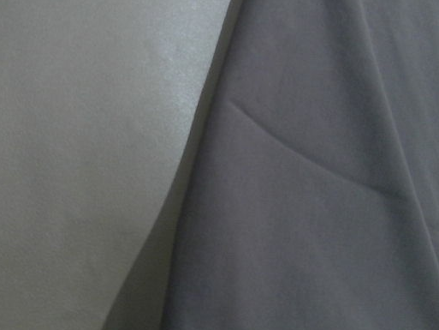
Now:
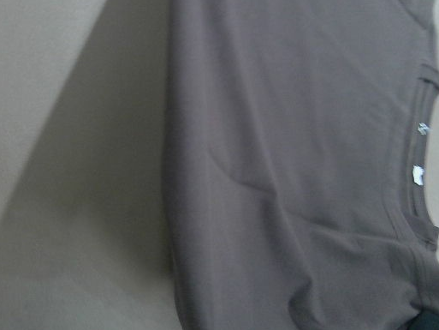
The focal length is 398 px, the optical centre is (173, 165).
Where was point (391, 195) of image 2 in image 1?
out of view
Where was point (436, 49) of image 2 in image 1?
out of view
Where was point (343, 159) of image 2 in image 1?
out of view
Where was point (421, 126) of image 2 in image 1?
out of view
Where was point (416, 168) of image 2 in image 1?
out of view
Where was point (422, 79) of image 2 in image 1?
out of view
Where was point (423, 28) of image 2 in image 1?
out of view
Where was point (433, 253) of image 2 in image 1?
out of view
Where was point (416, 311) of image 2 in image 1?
out of view
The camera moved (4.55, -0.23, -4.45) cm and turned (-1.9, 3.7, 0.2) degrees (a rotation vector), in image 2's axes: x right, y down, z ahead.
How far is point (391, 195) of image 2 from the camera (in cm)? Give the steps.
In image 1: out of view, so can't triangulate
Depth ≈ 36.9 cm
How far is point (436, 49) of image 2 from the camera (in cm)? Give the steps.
In image 1: out of view, so can't triangulate
Depth ≈ 44.1 cm
